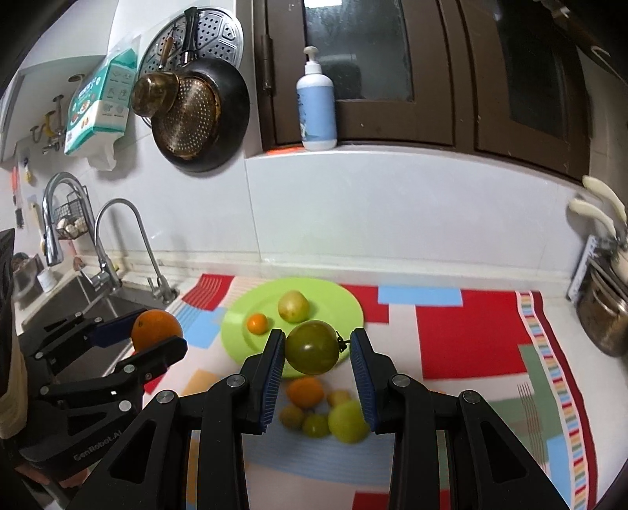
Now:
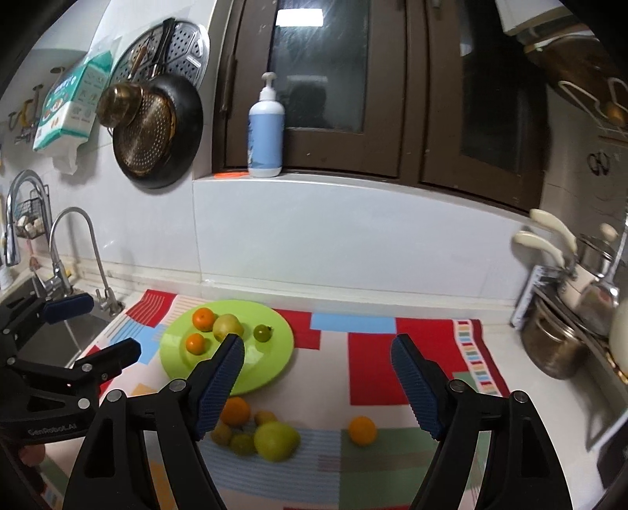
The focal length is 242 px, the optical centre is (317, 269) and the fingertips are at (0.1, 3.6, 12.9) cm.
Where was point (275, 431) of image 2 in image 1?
[349, 411]
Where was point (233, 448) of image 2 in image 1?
[305, 431]
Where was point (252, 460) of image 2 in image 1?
[326, 443]
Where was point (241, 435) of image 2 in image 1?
[314, 417]
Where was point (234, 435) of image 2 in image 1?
[306, 418]
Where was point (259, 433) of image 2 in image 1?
[332, 414]
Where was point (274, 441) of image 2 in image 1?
[348, 422]
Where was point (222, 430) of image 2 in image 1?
[294, 413]
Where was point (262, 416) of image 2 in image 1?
[336, 396]
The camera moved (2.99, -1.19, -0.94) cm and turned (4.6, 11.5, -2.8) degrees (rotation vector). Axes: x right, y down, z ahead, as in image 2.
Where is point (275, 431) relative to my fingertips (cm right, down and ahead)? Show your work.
Same point in image 1: (349, 411)
Lens distortion: too large to triangulate
Estimated depth ≈ 20.1 cm
Right of the camera ≈ -4.2 cm
Down from the camera ≈ 16.2 cm
Offset = (right, down, depth) − fingertips = (-4.2, 16.2, 20.1) − (0.1, 3.6, 12.9) = (-4.3, 12.6, 7.2) cm
Between the fingers? no
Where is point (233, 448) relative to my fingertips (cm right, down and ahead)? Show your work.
Same point in image 1: (305, 431)
Lens distortion: too large to triangulate
Estimated depth ≈ 19.7 cm
Right of the camera ≈ -9.1 cm
Down from the camera ≈ 19.4 cm
Offset = (right, down, depth) − fingertips = (-9.1, 19.4, 19.7) − (0.1, 3.6, 12.9) = (-9.2, 15.8, 6.8) cm
Between the fingers? no
